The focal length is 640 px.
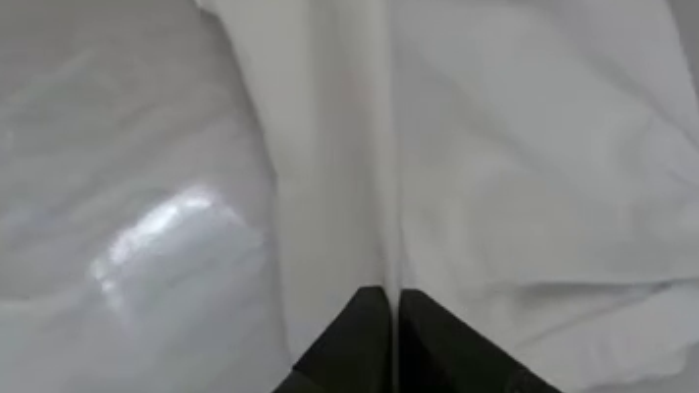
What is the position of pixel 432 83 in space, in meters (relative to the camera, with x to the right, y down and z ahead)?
(0.031, -0.042, 0.240)

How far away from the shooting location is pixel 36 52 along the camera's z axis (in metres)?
0.21

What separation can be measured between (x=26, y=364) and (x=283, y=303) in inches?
3.19

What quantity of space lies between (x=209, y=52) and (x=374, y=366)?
0.17 metres

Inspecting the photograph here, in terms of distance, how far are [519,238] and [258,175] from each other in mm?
97

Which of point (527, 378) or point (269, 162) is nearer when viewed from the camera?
point (527, 378)

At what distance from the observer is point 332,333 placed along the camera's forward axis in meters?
0.09

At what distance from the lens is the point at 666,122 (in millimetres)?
261

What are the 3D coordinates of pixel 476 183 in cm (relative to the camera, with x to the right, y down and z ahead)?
(4.6, -0.5, 23.6)

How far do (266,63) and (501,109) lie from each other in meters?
0.09

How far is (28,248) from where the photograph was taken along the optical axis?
196 mm

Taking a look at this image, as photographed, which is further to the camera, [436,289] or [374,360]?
[436,289]

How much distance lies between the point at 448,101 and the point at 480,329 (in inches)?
3.32

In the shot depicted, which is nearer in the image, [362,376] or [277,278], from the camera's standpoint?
[362,376]

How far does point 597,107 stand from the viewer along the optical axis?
255mm

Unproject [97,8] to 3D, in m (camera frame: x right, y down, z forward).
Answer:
(-0.086, -0.064, 0.215)

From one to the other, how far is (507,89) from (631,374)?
11.6 cm

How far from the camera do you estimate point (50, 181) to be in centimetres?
20.2

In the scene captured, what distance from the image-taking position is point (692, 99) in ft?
0.89

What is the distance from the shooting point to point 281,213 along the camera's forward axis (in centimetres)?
21.4

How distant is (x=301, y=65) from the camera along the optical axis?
212mm
